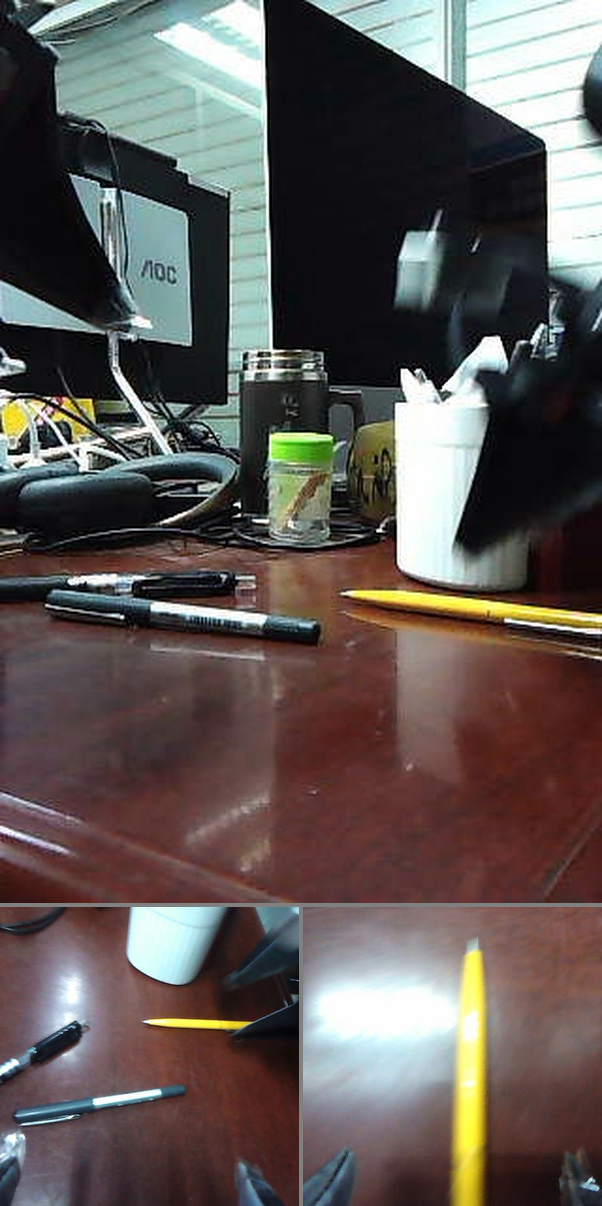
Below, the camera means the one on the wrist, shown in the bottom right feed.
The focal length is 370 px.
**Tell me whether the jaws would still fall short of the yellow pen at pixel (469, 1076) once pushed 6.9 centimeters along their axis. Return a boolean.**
False

